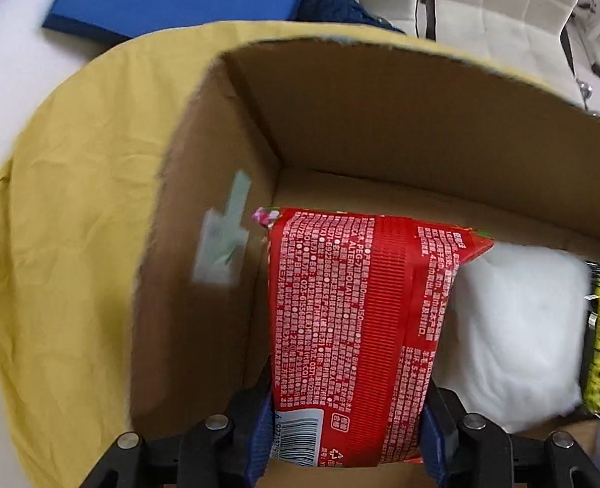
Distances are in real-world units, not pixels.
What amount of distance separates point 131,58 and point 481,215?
1.122 ft

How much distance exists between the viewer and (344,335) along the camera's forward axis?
0.081m

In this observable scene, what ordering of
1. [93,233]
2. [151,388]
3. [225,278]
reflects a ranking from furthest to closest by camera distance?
[93,233], [225,278], [151,388]

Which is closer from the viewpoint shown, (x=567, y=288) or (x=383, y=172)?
(x=567, y=288)

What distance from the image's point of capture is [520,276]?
0.403ft

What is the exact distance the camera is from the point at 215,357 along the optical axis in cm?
14.1

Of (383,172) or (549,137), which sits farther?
(383,172)

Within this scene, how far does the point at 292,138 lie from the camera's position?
0.521 ft

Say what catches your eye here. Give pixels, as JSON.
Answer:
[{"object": "cardboard box", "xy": [391, 105]}]

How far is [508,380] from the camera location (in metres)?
0.115

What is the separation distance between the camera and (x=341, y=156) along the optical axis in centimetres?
16.7

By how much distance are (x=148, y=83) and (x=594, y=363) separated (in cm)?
40.5

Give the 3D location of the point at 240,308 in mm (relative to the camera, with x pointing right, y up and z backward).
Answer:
(-33, -35, -164)

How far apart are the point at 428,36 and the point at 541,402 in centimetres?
74.4

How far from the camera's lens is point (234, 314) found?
159 millimetres

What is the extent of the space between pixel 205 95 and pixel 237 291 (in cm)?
9.9

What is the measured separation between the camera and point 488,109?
9.5 cm

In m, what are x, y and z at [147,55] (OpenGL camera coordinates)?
(-0.156, 0.188, -0.235)
